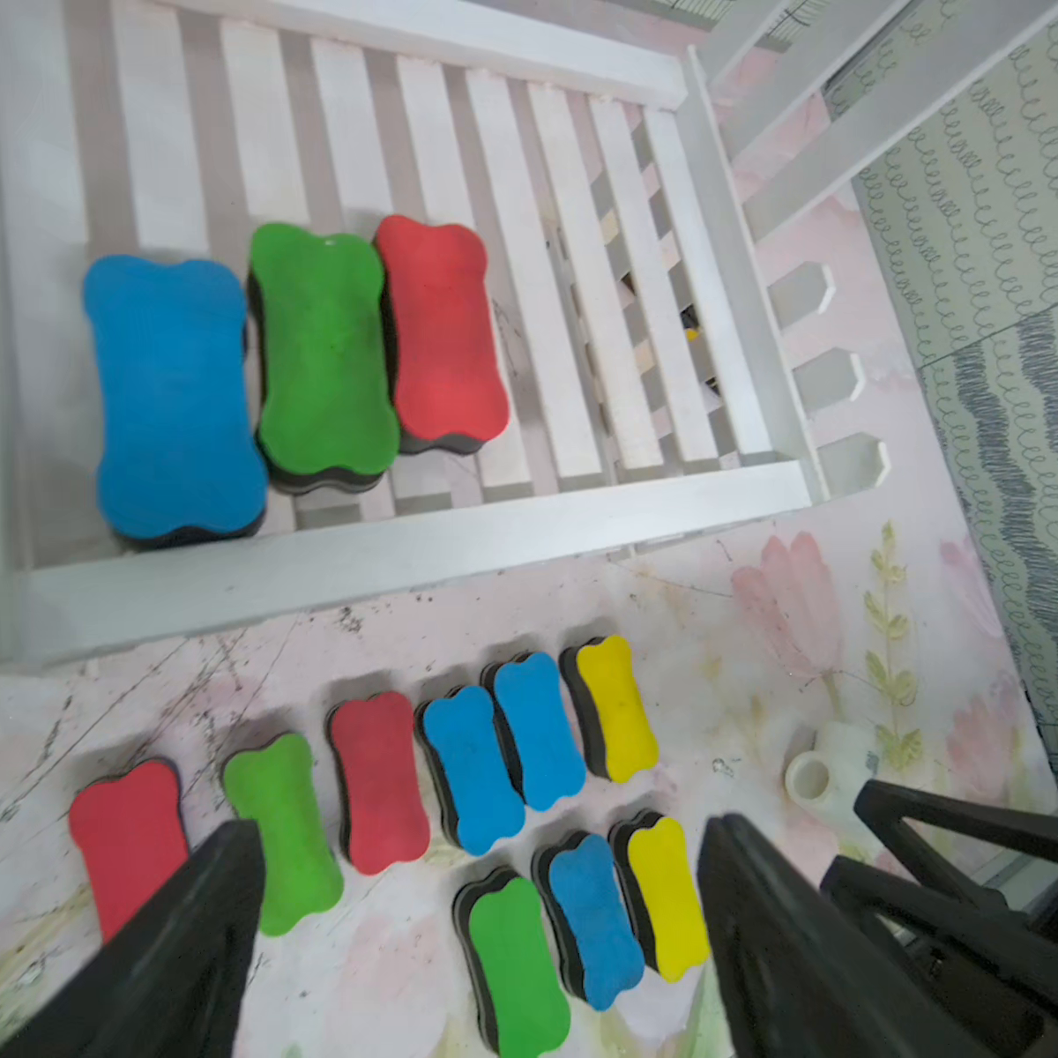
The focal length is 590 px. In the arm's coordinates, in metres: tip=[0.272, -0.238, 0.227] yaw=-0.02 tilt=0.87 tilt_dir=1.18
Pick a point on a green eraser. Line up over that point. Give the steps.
Green eraser: at (266, 777)
Going straight down, the gripper lands at: (312, 771)
Offset right in the image ≈ -0.019 m
Offset up in the image ≈ -0.001 m
Image right, in the arm's axes = (cos(yaw), sin(yaw)) = (cos(-0.02), sin(-0.02)) = (1.000, -0.020)
Image up, in the arm's axes = (-sin(yaw), cos(yaw)) = (0.020, 1.000)
Move = offset right * image right + offset up * image up = -0.019 * (1.000, -0.020) + (-0.001) * (0.020, 1.000) = (-0.019, -0.001) m
Target = tip + move = (0.272, -0.238) + (-0.019, -0.001) = (0.253, -0.239) m
Distance to move = sqrt((-0.019)^2 + (-0.001)^2) = 0.019 m
Lined up before moving (within 0.02 m)? 0.019 < 0.02, so yes
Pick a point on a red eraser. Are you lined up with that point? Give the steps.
Red eraser: at (125, 813)
Going straight down, the gripper lands at: (312, 771)
Offset right in the image ≈ -0.071 m
Offset up in the image ≈ -0.011 m
Image right, in the arm's axes = (cos(yaw), sin(yaw)) = (cos(-0.02), sin(-0.02)) = (1.000, -0.020)
Image up, in the arm's axes = (-sin(yaw), cos(yaw)) = (0.020, 1.000)
Move = offset right * image right + offset up * image up = -0.071 * (1.000, -0.020) + (-0.011) * (0.020, 1.000) = (-0.071, -0.010) m
Target = tip + move = (0.272, -0.238) + (-0.071, -0.010) = (0.201, -0.248) m
Distance to move = sqrt((-0.071)^2 + (-0.010)^2) = 0.072 m
Lined up (within 0.02 m)? 0.072 >= 0.02, so no
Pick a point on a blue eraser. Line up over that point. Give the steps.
Blue eraser: at (184, 479)
Going straight down, the gripper lands at: (312, 771)
Offset right in the image ≈ -0.055 m
Offset up in the image ≈ 0.072 m
Image right, in the arm's axes = (cos(yaw), sin(yaw)) = (cos(-0.02), sin(-0.02)) = (1.000, -0.020)
Image up, in the arm's axes = (-sin(yaw), cos(yaw)) = (0.020, 1.000)
Move = offset right * image right + offset up * image up = -0.055 * (1.000, -0.020) + 0.072 * (0.020, 1.000) = (-0.054, 0.073) m
Target = tip + move = (0.272, -0.238) + (-0.054, 0.073) = (0.218, -0.165) m
Distance to move = sqrt((-0.054)^2 + 0.073^2) = 0.091 m
Lined up before moving (within 0.02 m)? 0.091 >= 0.02, so no
